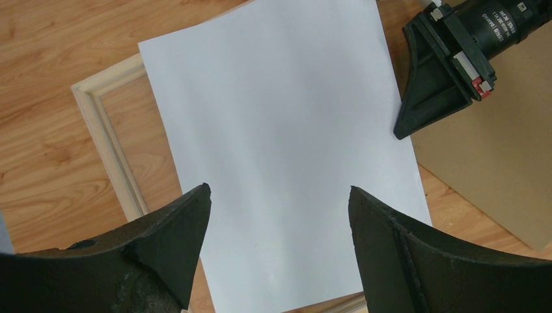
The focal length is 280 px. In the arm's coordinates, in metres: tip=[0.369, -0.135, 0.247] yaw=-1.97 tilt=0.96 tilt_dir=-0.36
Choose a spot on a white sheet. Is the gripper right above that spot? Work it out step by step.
White sheet: at (273, 78)
Spot straight below the gripper: (287, 184)
Error right in the image ≈ -0.019 m
Error up in the image ≈ 0.130 m
Image right, in the arm's axes = (cos(yaw), sin(yaw)) = (cos(-1.97), sin(-1.97)) = (-0.389, -0.921)
Image up, in the arm's axes = (-sin(yaw), cos(yaw)) = (0.921, -0.389)
Move = error right × image right + error up × image up = -0.019 × (-0.389, -0.921) + 0.130 × (0.921, -0.389) = (0.127, -0.033) m
Goal = tip + move = (0.369, -0.135) + (0.127, -0.033) = (0.496, -0.168) m
Length of the move = √(0.127² + (-0.033)²) = 0.131 m
Lined up (within 0.02 m)? 0.131 ≥ 0.02, so no
